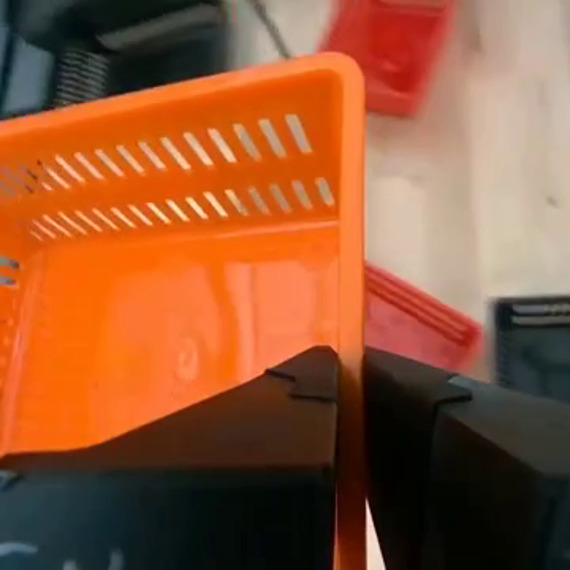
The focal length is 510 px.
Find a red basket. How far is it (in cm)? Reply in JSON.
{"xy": [388, 32], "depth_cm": 56.5}
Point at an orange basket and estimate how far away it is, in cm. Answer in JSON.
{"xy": [98, 254], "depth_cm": 21.7}
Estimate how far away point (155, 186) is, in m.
0.185
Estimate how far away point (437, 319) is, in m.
0.440
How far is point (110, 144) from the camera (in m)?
0.168
